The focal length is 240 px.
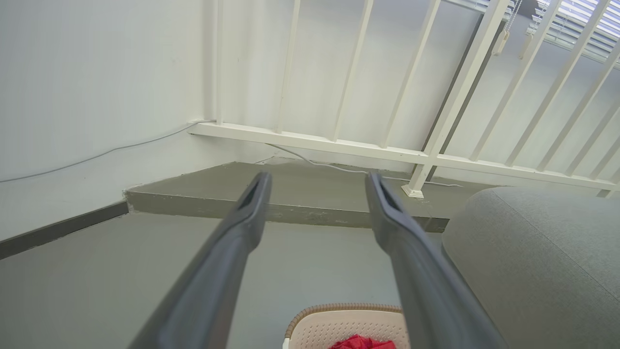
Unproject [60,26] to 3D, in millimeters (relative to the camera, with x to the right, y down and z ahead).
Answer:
(-476, -268, 417)

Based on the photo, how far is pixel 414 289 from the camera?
64mm

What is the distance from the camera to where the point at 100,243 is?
0.592m

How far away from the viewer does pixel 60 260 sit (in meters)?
0.528

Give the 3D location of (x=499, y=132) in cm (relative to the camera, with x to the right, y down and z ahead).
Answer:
(80.0, -14.5, 96.8)

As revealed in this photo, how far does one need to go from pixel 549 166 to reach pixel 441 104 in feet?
1.835

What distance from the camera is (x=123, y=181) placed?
0.651 meters

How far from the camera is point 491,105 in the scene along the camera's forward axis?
98.2 cm

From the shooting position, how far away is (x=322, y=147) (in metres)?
0.811

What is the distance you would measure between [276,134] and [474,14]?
2.974 feet

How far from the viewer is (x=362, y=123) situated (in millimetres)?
1074

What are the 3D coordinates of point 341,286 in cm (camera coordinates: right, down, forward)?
(8.7, 32.0, 62.7)

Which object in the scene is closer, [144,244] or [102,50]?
[102,50]

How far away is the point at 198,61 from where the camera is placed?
0.659 m

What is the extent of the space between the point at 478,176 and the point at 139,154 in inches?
57.21

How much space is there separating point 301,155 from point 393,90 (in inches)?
19.22

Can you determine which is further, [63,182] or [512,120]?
[512,120]

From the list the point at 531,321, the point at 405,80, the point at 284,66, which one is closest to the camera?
the point at 531,321

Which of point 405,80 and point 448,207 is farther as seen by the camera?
point 448,207

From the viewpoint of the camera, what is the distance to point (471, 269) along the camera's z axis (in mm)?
568

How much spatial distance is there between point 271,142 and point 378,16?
0.616 meters

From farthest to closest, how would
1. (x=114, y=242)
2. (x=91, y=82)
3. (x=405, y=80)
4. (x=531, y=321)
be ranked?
1. (x=405, y=80)
2. (x=114, y=242)
3. (x=91, y=82)
4. (x=531, y=321)

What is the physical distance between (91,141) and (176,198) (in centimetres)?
25.4
